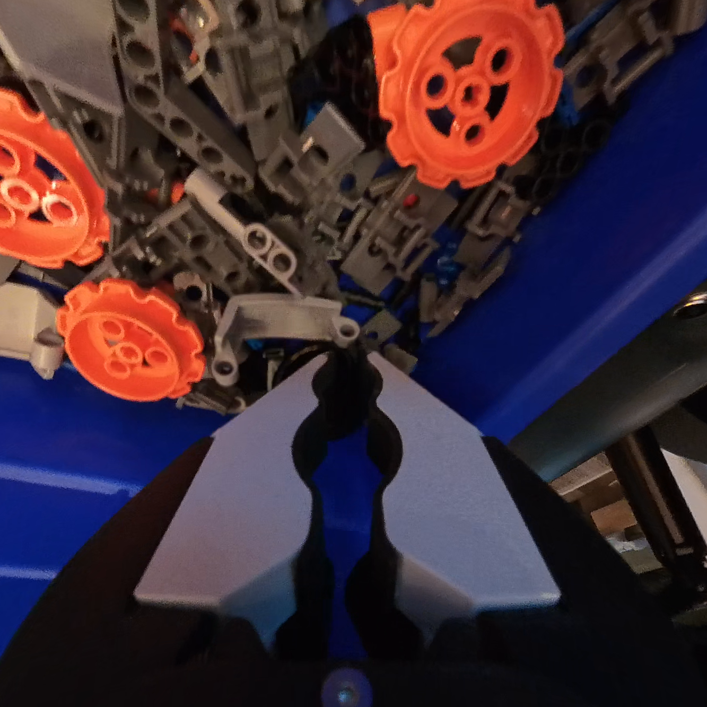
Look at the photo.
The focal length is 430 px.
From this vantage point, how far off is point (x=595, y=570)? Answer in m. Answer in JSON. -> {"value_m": 0.064}
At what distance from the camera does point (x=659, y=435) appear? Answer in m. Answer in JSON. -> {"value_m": 0.400}
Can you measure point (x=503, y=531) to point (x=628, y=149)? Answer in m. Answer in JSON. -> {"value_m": 0.101}
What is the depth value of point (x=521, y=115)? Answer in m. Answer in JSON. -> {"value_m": 0.106}
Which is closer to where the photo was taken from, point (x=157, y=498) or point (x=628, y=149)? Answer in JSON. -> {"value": "point (x=157, y=498)"}
